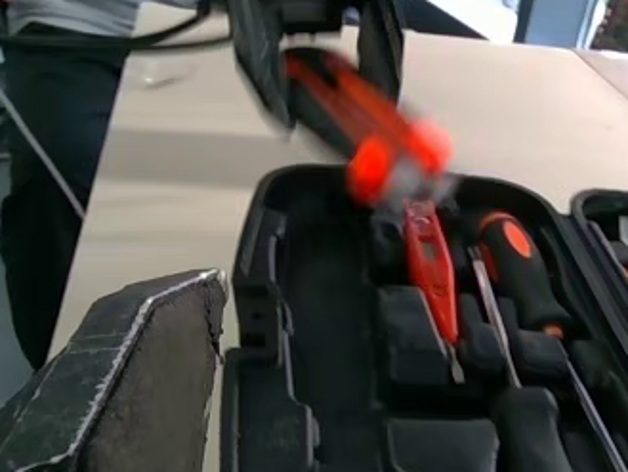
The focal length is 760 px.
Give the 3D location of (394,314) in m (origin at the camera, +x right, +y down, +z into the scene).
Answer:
(0.031, 0.030, 0.284)

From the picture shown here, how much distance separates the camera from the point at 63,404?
6.4 cm

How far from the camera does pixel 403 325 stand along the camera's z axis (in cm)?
27.7

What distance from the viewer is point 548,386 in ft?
0.857

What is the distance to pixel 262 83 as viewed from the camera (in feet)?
1.024

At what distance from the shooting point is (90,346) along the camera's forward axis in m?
0.071

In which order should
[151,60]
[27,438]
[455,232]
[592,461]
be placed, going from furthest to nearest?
[151,60], [455,232], [592,461], [27,438]

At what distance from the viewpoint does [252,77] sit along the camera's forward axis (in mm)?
317

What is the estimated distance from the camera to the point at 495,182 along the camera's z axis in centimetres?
36.0

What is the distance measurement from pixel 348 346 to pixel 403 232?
6.6cm

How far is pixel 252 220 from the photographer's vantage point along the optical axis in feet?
1.030

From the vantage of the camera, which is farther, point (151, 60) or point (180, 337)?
point (151, 60)

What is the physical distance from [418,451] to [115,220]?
202 mm

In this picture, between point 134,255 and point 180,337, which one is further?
point 134,255

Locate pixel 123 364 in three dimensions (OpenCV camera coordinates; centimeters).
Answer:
(-1.7, 1.1, 6.8)

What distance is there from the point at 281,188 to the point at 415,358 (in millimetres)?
111

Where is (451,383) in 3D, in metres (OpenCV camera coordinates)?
(0.048, 0.052, 0.259)

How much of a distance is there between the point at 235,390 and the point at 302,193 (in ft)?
0.419

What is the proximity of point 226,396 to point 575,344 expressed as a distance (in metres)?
0.130

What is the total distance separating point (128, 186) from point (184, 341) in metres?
0.326

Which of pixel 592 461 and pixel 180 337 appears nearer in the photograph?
pixel 180 337

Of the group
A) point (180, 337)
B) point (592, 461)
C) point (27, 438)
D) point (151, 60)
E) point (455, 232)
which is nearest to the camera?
point (27, 438)

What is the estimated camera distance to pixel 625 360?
10.30 inches
